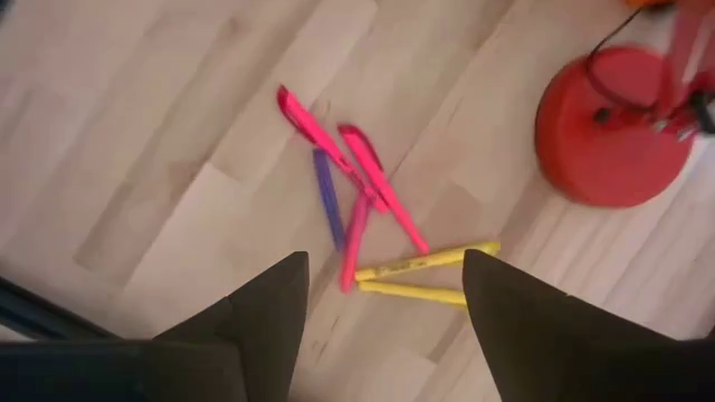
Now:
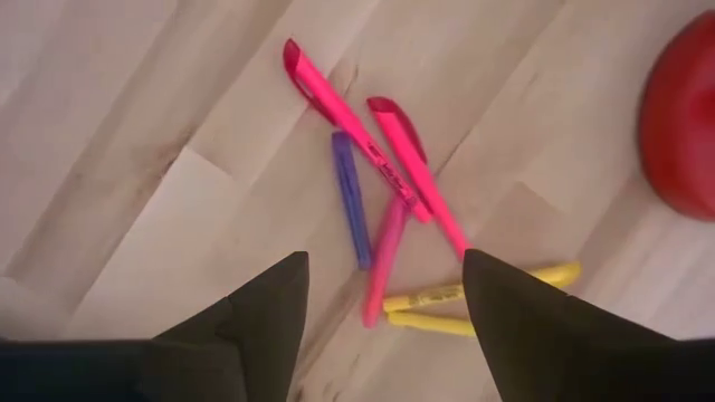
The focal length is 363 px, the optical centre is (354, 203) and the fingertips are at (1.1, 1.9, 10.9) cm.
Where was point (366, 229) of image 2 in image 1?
[341, 220]
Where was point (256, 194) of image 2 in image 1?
[258, 197]
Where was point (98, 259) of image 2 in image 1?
[141, 250]
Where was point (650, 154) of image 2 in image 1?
[546, 159]
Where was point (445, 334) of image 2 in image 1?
[404, 297]
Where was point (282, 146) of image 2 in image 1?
[277, 160]
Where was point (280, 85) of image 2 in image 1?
[275, 116]
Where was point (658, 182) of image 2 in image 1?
[552, 179]
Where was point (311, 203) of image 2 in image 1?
[299, 202]
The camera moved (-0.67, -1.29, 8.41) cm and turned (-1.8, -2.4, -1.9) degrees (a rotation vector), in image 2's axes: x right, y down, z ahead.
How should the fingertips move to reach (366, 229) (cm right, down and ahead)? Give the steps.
Same point in image 1: (341, 220)
Lens distortion: small
Without the rotation = (341, 220) rotated by (1.8, 2.4, 1.9) degrees = (356, 208)
Disparity in y = 208 - 229 = -21 px
Pixels from centre = 208 - 203 = 5 px
Depth = (focal length × move down - pixels from centre × move ahead) / disparity = (363 × (-1.29) - 5 × 8.41) / (-21) = (-468.27 - 42.05) / (-21) = -510.32 / (-21) = 24.3 cm
Right of the camera = (x - centre x) × depth / focal length = (366 - 354) × 24.3 / 363 = 0.8 cm
Down from the camera = (y - centre y) × depth / focal length = (229 - 203) × 24.3 / 363 = 1.7 cm
Offset = (right, down, depth) - fingertips = (0.8, 1.7, 24.3) - (1.1, 1.9, 10.9) = (-0.3, -0.2, 13.4) cm
Between the fingers? no
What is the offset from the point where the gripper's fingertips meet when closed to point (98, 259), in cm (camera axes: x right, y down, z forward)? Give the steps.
Same point in image 1: (141, 250)
Lens distortion: small
Without the rotation = (141, 250) rotated by (1.8, 2.4, 1.9) degrees = (160, 231)
Disparity in x = 160 - 98 = 62 px
Pixels from centre = 160 - 354 = -194 px
Depth = (focal length × move right - pixels from centre × move ahead) / disparity = (363 × (-0.67) - (-194) × 8.41) / 62 = (-243.21 - (-1631.54)) / 62 = 1388.33 / 62 = 22.4 cm
Right of the camera = (x - centre x) × depth / focal length = (98 - 354) × 22.4 / 363 = -15.8 cm
Down from the camera = (y - centre y) × depth / focal length = (259 - 203) × 22.4 / 363 = 3.5 cm
Offset = (right, down, depth) - fingertips = (-15.8, 3.5, 22.4) - (1.1, 1.9, 10.9) = (-16.9, 1.6, 11.5) cm
Between the fingers? no
